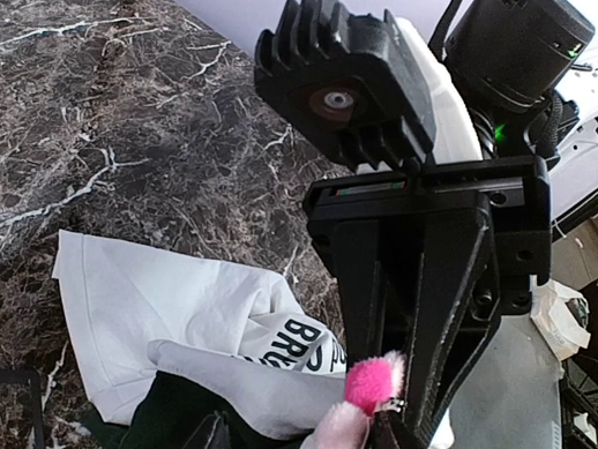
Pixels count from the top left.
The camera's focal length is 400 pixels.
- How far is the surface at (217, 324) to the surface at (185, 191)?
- ~16.1 centimeters
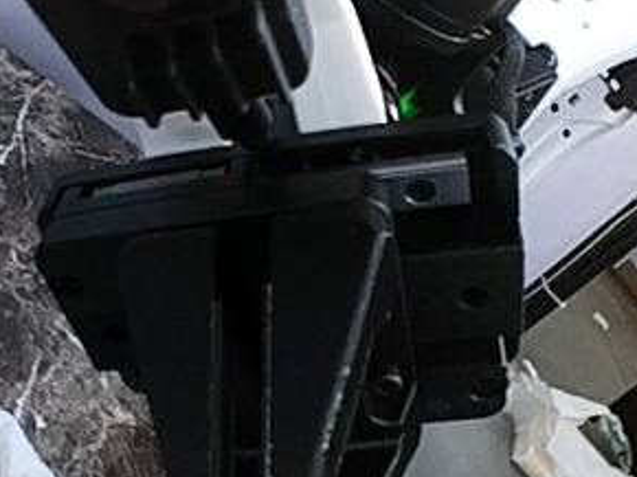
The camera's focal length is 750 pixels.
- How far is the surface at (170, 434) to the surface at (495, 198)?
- ~8.0 centimeters
